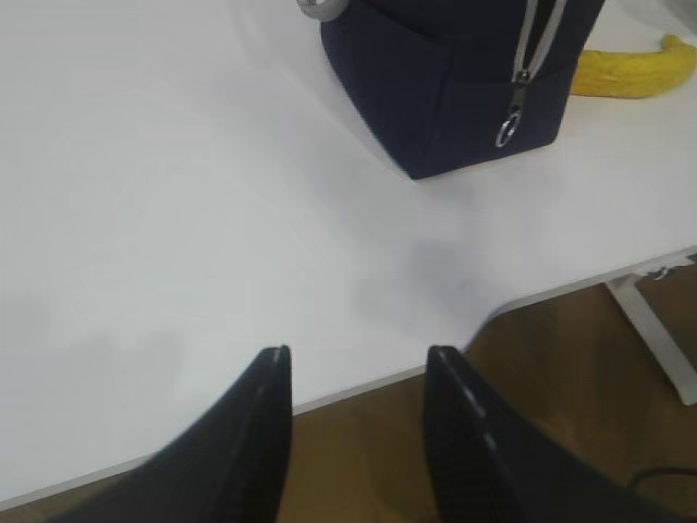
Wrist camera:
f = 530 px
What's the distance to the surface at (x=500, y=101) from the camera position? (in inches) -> 16.0 inches
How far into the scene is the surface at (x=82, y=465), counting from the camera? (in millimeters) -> 327 millimeters
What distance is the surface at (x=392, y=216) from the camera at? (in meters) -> 0.438 meters
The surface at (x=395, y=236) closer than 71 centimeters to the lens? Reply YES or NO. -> YES
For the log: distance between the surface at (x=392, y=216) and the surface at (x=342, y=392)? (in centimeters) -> 15.2 centimeters
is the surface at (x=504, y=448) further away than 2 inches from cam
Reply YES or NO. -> YES
